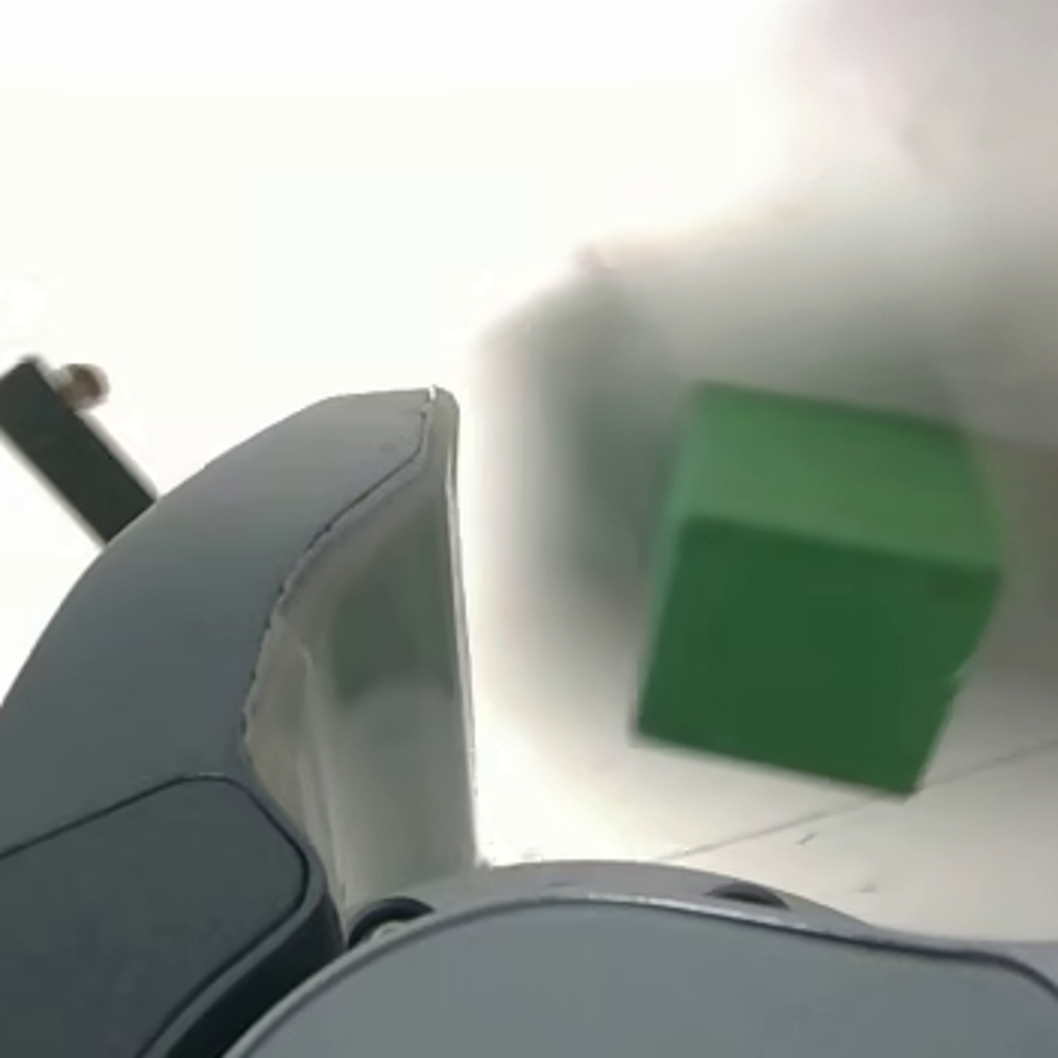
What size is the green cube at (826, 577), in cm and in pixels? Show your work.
Actual size ≈ 5.3 cm
Opposite edges: (789, 767), (860, 410)
Size in pixels = √((860 - 789)² + (767 - 410)²) = 364 px
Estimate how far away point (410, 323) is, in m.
0.186
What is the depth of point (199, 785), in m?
0.074
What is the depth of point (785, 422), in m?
0.171
